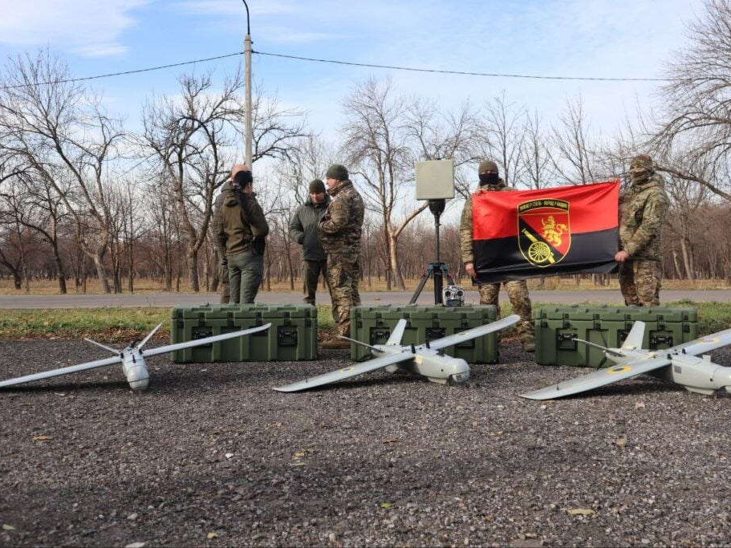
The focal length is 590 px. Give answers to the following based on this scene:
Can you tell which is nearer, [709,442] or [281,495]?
[281,495]

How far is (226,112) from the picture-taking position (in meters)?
32.7

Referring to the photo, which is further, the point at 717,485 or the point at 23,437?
the point at 23,437

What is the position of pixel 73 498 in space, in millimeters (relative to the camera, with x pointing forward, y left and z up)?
(3342, 1637, -1260)

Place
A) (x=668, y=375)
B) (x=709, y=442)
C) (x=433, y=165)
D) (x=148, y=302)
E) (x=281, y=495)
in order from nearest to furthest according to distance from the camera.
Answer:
(x=281, y=495) → (x=709, y=442) → (x=668, y=375) → (x=433, y=165) → (x=148, y=302)

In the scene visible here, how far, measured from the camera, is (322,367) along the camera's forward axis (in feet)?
23.7

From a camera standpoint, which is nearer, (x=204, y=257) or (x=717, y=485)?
(x=717, y=485)

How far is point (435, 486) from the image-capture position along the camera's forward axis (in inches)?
136

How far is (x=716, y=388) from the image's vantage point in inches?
198

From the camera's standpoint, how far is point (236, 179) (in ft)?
26.7

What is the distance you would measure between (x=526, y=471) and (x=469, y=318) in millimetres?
3593

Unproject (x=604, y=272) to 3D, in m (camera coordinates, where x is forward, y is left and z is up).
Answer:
(8.03, -3.30, 0.02)

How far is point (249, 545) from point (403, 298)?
56.0ft

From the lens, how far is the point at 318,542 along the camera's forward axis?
2.80m

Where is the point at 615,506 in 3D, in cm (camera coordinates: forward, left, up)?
(313, -134, -125)

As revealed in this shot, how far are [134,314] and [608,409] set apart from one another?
419 inches

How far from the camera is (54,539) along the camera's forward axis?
2.85 metres

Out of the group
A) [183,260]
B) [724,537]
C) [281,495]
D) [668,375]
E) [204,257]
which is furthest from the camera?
[183,260]

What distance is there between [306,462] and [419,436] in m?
0.94

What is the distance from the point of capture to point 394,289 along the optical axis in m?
32.7

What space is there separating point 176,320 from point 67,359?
70.1 inches

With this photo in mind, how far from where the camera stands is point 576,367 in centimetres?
692

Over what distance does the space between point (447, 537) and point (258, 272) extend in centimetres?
603
